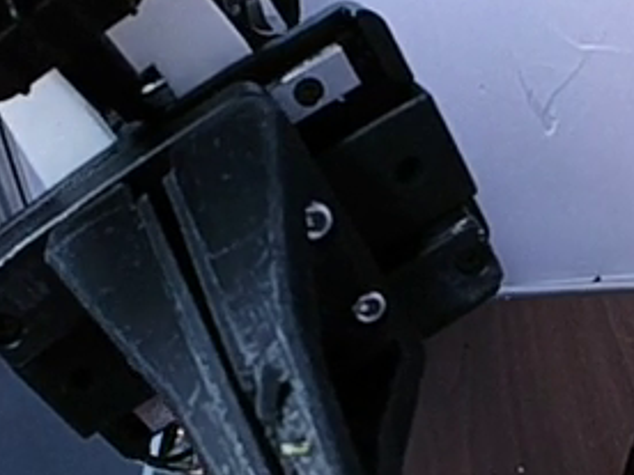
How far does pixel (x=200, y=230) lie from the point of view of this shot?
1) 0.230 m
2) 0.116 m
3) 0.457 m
2)
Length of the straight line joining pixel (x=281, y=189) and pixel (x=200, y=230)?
0.013 m.
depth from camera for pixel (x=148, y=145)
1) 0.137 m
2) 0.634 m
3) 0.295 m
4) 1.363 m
1)
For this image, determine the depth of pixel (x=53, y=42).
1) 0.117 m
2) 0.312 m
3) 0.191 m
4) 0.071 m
1)
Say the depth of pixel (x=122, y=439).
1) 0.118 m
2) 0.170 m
2)
